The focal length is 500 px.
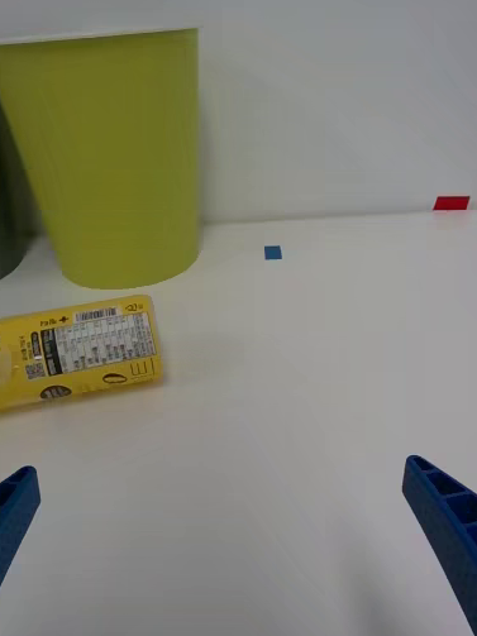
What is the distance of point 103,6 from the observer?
53.6 cm

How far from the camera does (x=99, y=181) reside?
1.452 ft

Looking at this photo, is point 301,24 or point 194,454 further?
point 301,24

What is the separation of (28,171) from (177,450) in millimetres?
314

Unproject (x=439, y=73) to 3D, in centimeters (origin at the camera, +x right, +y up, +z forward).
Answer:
(22.8, 27.7, 57.9)

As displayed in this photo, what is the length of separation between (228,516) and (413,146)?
52.5cm

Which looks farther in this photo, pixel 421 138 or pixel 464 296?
pixel 421 138

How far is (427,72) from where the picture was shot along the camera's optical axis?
578 millimetres

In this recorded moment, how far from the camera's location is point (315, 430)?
0.32 meters

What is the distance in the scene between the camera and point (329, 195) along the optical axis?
65.1 cm

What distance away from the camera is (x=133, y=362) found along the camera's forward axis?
1.122ft

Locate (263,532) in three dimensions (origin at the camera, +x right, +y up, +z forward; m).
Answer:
(0.013, -0.114, 0.259)

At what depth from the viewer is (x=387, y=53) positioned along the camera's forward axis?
0.57m

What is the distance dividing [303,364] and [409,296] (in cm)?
15.3

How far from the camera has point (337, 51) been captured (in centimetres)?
56.4

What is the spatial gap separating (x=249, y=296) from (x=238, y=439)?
0.635 feet

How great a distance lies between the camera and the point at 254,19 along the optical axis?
1.796ft

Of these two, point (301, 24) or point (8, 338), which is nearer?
point (8, 338)

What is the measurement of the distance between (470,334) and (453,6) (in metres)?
0.37

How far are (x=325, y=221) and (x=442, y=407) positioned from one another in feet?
1.20

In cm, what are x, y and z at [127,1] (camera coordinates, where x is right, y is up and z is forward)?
(-11.9, 33.9, 53.5)

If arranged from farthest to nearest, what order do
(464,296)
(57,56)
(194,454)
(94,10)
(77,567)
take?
(94,10) > (464,296) > (57,56) > (194,454) > (77,567)

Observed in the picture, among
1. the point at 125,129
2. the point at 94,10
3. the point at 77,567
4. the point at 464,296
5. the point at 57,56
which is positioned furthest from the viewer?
the point at 94,10
